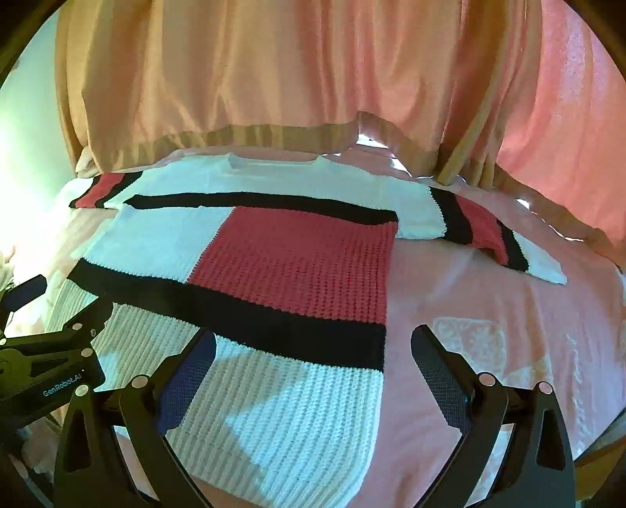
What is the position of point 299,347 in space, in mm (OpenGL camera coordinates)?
(-10, -73, -195)

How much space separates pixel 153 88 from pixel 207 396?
22.68 inches

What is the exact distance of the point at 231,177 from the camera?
1.268 feet

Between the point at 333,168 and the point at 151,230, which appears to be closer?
the point at 151,230

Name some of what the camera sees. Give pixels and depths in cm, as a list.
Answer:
- bed (489, 281): 27.4 cm

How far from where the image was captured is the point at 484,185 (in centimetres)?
47.0

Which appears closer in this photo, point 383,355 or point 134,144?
point 383,355

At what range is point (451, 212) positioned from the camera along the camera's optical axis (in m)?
0.345

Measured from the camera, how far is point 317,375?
0.180 metres

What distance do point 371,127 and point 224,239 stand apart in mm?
453

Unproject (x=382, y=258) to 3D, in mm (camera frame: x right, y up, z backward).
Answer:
(83, 4, -271)

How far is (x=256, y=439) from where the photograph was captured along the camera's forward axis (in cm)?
13.7

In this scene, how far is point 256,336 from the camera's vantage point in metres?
0.198

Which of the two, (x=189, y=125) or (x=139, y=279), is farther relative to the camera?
(x=189, y=125)

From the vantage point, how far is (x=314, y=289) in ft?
0.776

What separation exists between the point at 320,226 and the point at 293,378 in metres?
0.191

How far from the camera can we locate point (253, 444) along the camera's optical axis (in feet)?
0.441

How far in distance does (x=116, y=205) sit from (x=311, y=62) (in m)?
0.456
